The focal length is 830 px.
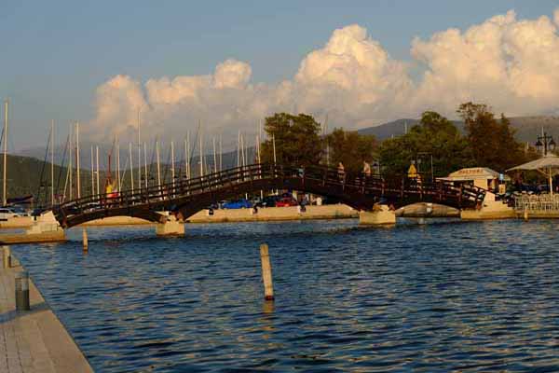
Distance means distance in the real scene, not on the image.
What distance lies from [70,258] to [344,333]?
109 ft

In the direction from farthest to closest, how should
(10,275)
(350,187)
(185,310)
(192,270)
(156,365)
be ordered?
(350,187)
(192,270)
(10,275)
(185,310)
(156,365)

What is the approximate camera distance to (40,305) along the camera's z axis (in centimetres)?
2297

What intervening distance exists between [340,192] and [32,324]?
54950 mm

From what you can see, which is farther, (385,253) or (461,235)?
(461,235)

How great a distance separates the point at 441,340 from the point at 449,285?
1081 cm

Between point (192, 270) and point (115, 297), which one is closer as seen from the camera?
point (115, 297)

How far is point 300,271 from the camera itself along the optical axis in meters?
38.4

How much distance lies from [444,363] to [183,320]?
9.34m

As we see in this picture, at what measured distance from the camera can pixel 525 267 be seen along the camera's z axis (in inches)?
1428

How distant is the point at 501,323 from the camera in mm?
22000

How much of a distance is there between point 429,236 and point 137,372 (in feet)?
153

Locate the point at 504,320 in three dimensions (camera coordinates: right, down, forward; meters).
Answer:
(6.06, 3.60, 22.41)

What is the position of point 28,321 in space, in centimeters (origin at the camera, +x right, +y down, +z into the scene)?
(-609, 326, 2017)

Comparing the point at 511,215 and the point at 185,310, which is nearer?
the point at 185,310

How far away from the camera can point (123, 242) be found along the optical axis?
67562 mm

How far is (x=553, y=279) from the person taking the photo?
31.2m

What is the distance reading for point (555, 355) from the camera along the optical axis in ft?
58.0

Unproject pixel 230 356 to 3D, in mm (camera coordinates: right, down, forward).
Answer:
(-1112, 3865, 18922)

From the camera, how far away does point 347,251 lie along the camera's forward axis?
1992 inches

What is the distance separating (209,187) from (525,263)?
3640 centimetres

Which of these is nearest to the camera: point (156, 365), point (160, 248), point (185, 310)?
point (156, 365)

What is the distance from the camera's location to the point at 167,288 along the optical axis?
33219mm
